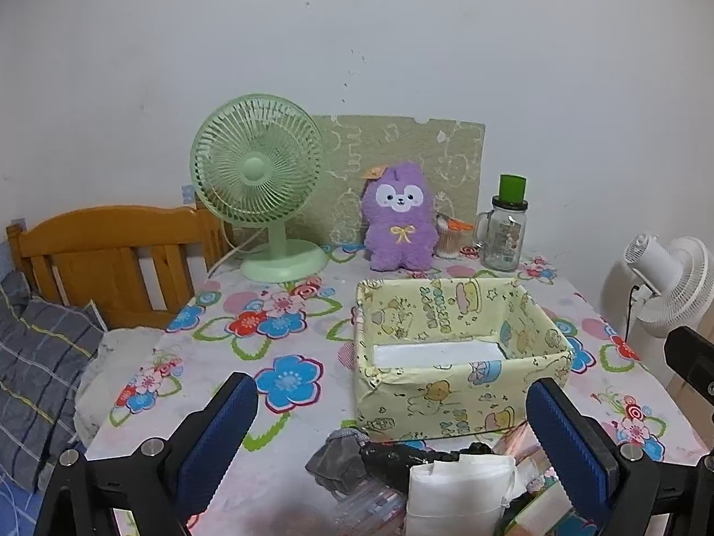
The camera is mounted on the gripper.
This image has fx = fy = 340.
With the gripper camera fixed, should the white cloth seen at (125, 349) be shifted right or left to centre it horizontally? Answer: right
quick one: in the image, would the purple plush seen at (398, 201) go down or up to get to the white cloth seen at (125, 349)? Answer: down
Using the wrist camera's axes, express the position of the yellow cartoon-print box seen at (463, 399) relative to the purple plush seen at (398, 201) as left/right, up/down and forward/back distances. (in centimeters) Count right and down and forward as positive. Answer: [4.8, 24.8, -35.4]
left or right: which way does the green lid seen at (512, 186) go to reach the purple plush seen at (398, 201)? Answer: left
